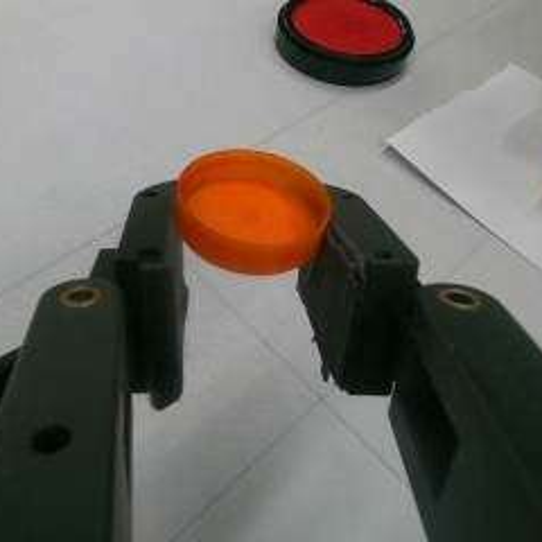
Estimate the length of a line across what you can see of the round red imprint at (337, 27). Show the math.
Actual size ≈ 5.3 cm
Opposite edges: (296, 27), (398, 27)
Size in pixels = 398 - 296 = 102 px
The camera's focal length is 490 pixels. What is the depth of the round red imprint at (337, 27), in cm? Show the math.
Distance = focal length * actual size / size in pixels = 490 * 5.3 / 102 = 25.5 cm
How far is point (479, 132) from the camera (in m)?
0.223
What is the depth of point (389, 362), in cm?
8.6
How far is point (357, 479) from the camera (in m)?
0.136
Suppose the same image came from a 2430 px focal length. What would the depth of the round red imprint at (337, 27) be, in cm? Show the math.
Distance = focal length * actual size / size in pixels = 2430 * 5.3 / 102 = 126.3 cm
